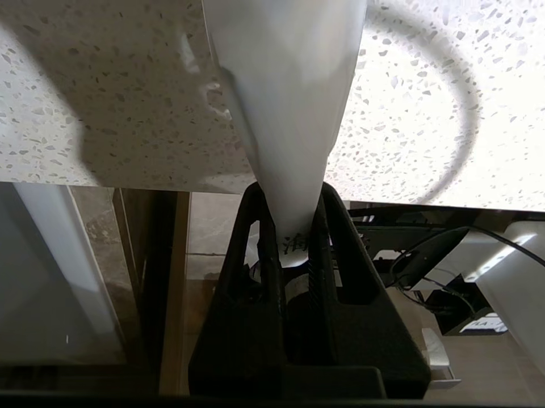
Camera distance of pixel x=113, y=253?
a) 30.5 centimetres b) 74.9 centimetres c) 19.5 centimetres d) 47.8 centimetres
b)
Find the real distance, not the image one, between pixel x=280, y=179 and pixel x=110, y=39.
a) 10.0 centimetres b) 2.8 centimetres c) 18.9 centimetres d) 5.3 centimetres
a)
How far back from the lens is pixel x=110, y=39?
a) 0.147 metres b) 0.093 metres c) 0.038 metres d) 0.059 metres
a)
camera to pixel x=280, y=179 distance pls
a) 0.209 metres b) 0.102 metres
b)
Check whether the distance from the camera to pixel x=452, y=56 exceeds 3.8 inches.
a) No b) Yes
b)
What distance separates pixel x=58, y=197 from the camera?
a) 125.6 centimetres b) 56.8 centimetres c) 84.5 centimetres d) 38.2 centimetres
b)
